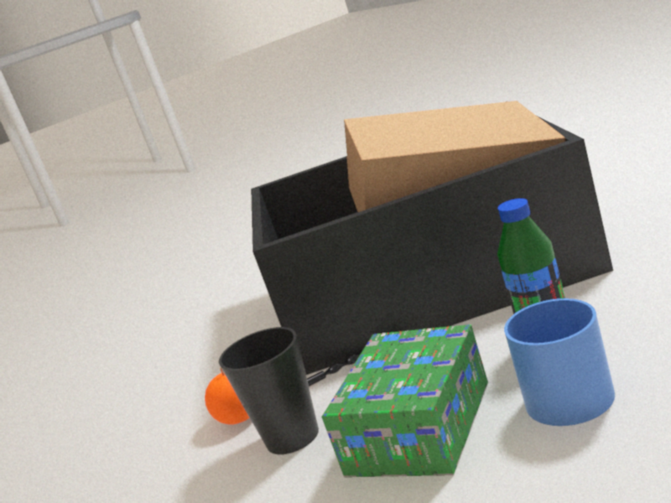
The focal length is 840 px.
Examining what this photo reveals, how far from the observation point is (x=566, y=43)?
239.4 cm

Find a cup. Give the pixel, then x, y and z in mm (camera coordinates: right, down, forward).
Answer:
(273, 387), at (-62, 135, 833)

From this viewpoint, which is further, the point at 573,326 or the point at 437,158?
the point at 437,158

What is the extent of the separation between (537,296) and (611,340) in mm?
94

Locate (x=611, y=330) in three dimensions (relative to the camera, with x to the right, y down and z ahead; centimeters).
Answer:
(29.2, 8.4, 89.2)

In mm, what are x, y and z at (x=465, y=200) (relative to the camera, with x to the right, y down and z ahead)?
(150, -58, 969)

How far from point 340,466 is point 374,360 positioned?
11.2 centimetres

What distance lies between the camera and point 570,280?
1014 millimetres

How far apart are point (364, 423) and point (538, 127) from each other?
46.4 centimetres

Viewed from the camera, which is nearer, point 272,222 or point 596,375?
point 596,375

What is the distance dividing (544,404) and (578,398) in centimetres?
3.1

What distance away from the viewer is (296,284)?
0.980 m

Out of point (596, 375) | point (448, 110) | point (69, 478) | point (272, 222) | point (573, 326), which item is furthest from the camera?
point (272, 222)

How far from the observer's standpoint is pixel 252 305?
1.286 m

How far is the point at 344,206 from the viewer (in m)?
1.256

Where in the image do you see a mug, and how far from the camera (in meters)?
(563, 365), 0.741 meters

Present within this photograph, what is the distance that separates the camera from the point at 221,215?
183.9cm

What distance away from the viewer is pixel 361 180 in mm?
1008

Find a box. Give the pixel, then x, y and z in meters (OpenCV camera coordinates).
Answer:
(408, 403), at (0.064, 0.135, 0.748)

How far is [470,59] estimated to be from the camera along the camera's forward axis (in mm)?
2642
